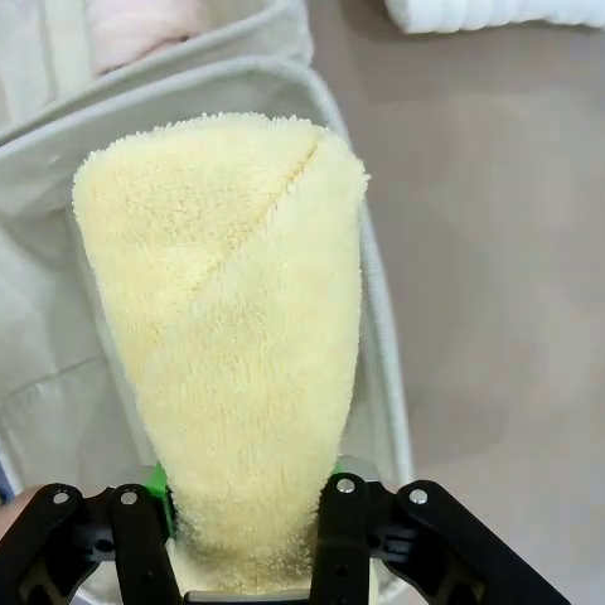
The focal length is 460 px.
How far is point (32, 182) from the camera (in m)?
0.25
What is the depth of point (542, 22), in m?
0.25
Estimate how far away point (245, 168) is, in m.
0.09
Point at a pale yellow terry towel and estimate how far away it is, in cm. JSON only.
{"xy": [219, 219], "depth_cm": 8.9}
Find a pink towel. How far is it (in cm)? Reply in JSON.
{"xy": [130, 30], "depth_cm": 23.5}
